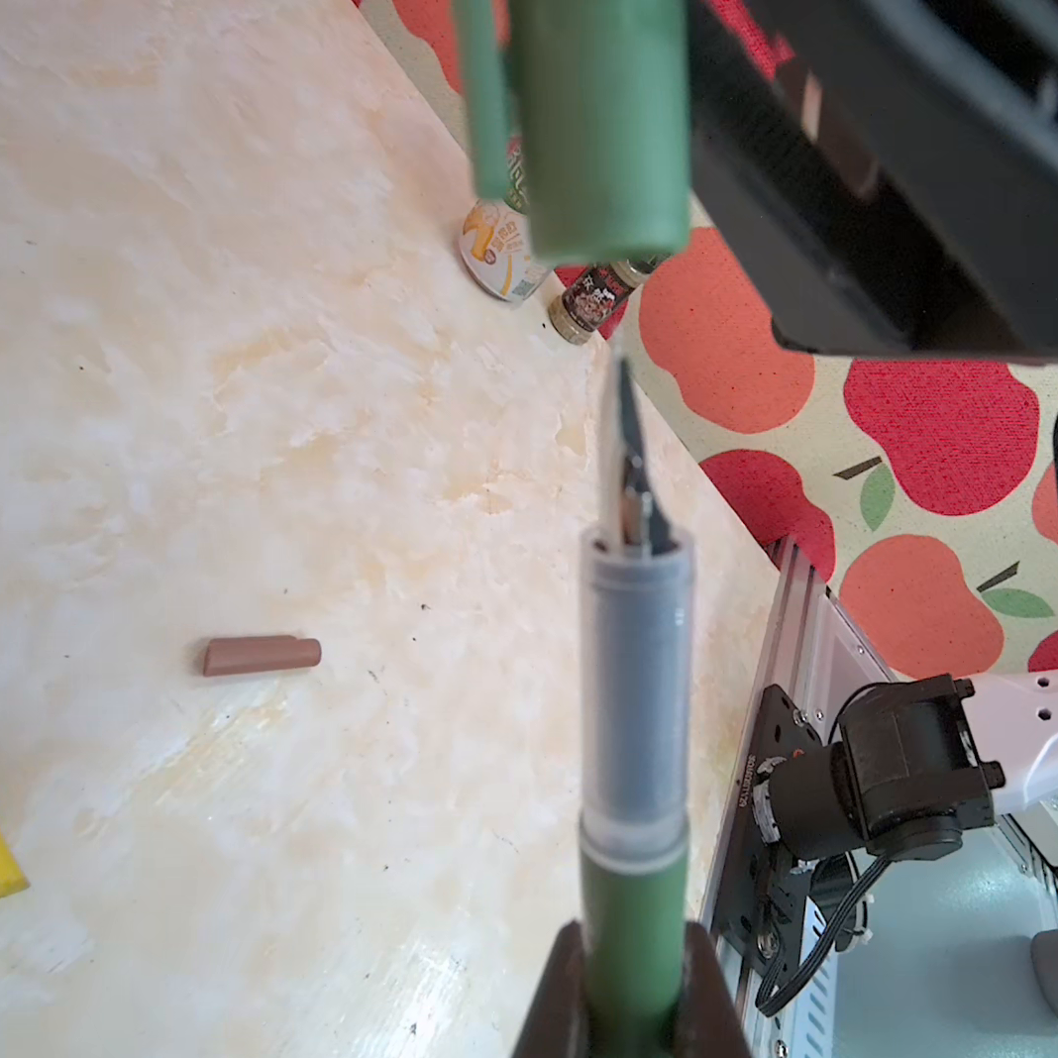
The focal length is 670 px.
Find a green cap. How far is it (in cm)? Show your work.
Location: (597, 48)
Endpoints: (469, 127), (688, 127)
Span in the image = 688 − 469 = 219 px
True span ≈ 1.6 cm
Distance = focal length × true span ÷ span in the image = 670 × 1.6 ÷ 219 = 4.9 cm
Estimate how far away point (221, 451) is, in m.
0.288
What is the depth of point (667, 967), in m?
0.073
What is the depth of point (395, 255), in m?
0.428
